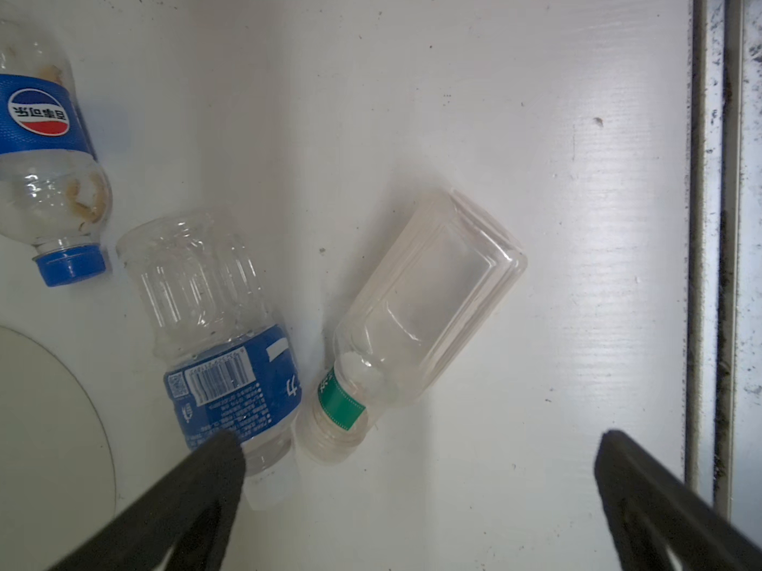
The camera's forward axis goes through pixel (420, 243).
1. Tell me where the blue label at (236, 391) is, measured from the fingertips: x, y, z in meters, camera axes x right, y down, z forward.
(-0.095, 0.020, 0.094)
